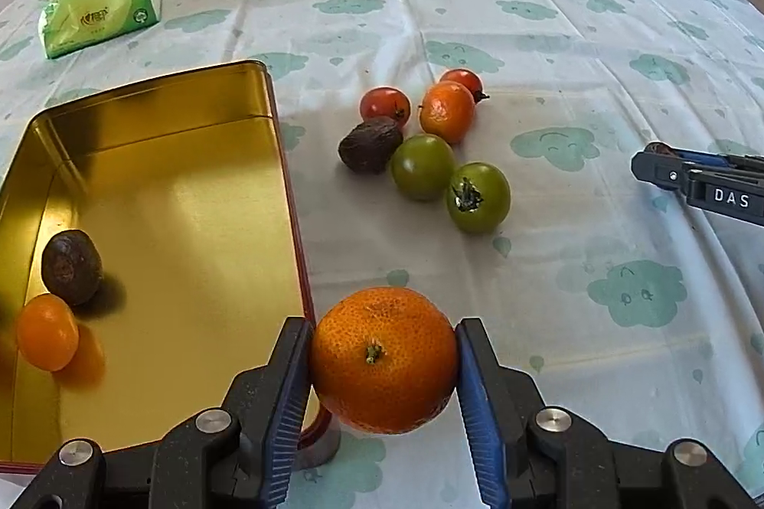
From the camera's view, does the orange @ (x=385, y=362) sit to the right or to the left of the gold tin tray @ (x=172, y=176)?
(A) right
(B) left
-> A
In the wrist camera image, does the dark wrinkled fruit @ (x=372, y=141) need to be moved right or left to be at the gold tin tray @ (x=172, y=176)?
(A) right
(B) left
-> B
Say whether the orange @ (x=385, y=362) appears up or down from the dark wrinkled fruit @ (x=372, y=141) in the image.
(A) down
(B) up
-> A
